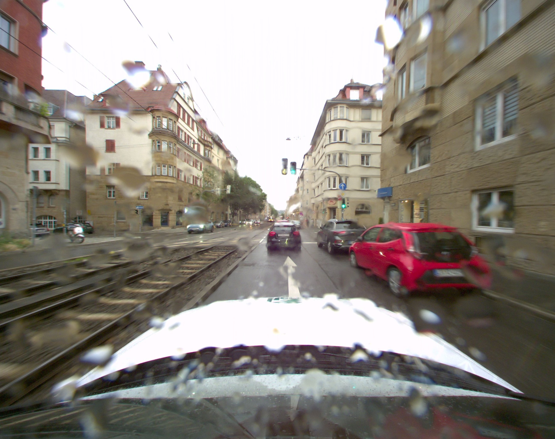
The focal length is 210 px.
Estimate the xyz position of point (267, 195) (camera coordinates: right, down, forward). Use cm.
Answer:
(-489, -784, 7352)

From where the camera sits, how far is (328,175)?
29.5m

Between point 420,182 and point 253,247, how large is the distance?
355 inches

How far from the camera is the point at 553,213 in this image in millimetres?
5164

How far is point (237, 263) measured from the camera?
283 inches

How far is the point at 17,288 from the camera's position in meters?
4.95

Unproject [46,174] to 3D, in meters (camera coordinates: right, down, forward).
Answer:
(-32.92, -5.99, 29.08)

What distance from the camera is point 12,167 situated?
40.9 ft

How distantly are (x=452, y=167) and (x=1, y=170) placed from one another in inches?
916

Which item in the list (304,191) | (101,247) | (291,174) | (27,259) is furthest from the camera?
(304,191)

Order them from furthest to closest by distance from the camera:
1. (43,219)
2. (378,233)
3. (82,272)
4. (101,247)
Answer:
(43,219), (101,247), (82,272), (378,233)

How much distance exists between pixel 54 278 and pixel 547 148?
44.4 ft

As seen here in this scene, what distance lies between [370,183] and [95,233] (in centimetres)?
3644

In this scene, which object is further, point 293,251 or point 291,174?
point 291,174

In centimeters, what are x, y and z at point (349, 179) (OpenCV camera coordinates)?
(964, -534, 2916)

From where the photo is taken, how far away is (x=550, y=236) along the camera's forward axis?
5.19m

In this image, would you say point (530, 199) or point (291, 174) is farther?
point (291, 174)

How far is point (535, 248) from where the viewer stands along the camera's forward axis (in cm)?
550

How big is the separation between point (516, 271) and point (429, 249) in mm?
3968

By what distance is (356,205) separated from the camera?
29.1m

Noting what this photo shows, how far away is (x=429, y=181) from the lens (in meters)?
9.48

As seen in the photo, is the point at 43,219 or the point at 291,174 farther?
the point at 43,219

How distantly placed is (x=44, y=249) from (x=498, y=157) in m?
18.9
